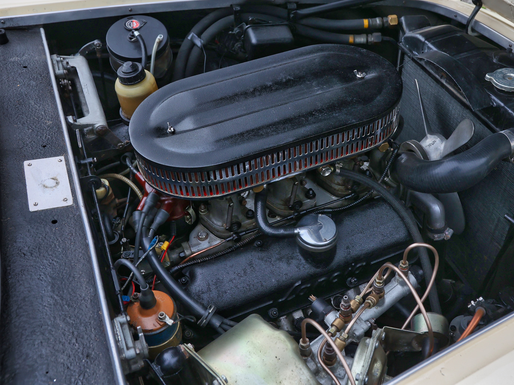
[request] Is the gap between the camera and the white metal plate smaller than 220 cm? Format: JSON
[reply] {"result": true}
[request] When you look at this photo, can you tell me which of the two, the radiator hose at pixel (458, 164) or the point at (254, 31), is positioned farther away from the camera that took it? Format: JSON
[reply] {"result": "point at (254, 31)"}
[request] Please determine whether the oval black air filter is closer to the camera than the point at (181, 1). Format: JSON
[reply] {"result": true}
